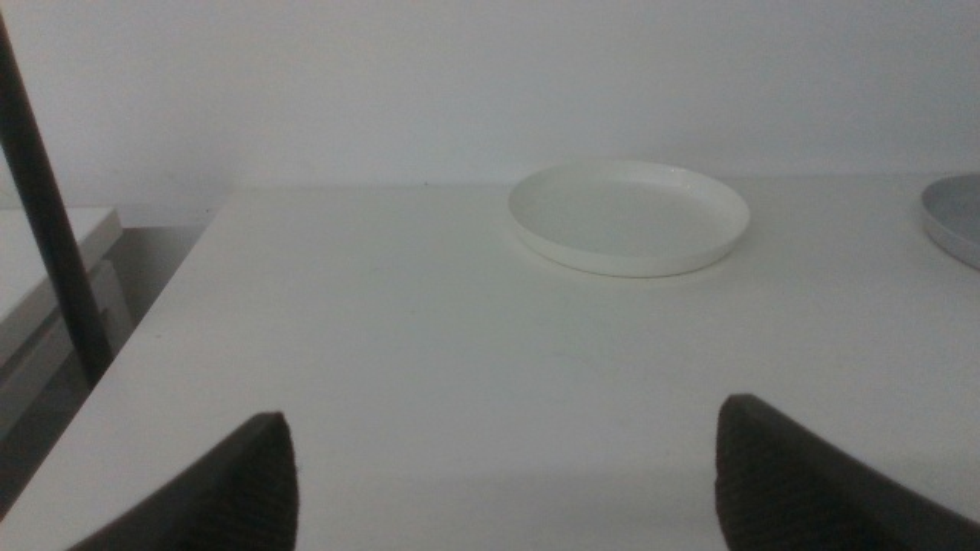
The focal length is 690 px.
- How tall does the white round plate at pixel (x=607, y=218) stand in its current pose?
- around 20 millimetres
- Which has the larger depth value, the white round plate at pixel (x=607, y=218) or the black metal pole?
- the white round plate
